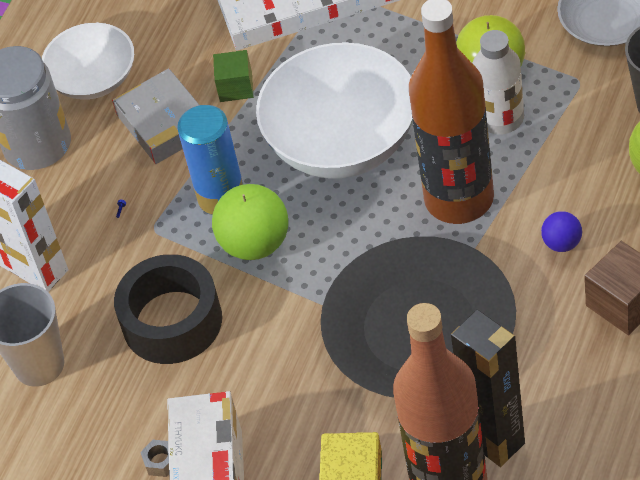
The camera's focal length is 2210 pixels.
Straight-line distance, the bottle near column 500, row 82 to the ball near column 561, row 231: 0.18 meters.
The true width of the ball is 0.04 meters.
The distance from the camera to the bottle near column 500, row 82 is 2.35 meters.
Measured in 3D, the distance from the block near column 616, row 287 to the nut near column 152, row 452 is 0.50 meters.
